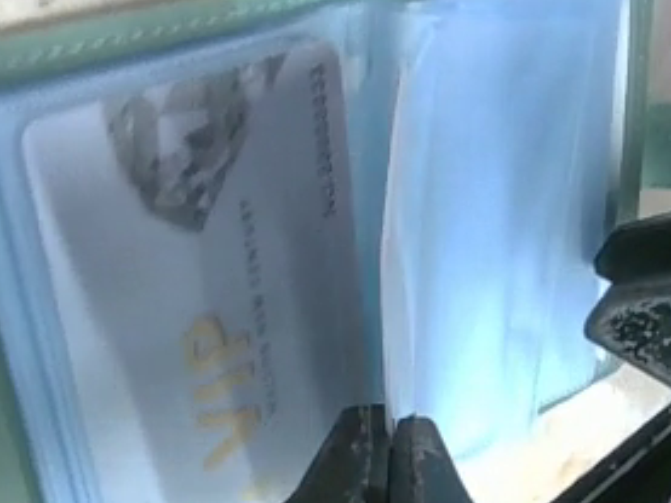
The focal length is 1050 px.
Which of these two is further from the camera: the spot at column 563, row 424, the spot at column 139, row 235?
the spot at column 563, row 424
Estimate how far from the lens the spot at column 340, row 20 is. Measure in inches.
6.8 inches
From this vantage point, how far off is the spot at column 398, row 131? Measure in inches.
7.2 inches
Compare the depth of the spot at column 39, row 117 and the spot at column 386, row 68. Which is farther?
the spot at column 386, row 68
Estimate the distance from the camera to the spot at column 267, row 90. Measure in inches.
6.5 inches
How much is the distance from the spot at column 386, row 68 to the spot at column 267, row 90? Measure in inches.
1.0 inches
